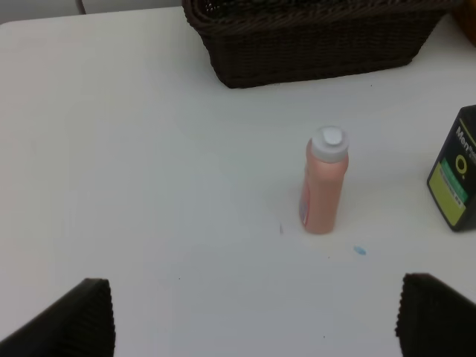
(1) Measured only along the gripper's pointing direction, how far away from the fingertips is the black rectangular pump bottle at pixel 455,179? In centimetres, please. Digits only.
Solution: 25.7
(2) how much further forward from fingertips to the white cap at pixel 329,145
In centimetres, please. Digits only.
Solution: 22.3
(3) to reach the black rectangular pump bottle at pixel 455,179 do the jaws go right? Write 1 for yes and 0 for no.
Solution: 1
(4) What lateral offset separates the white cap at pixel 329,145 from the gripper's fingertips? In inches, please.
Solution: right: 2.5
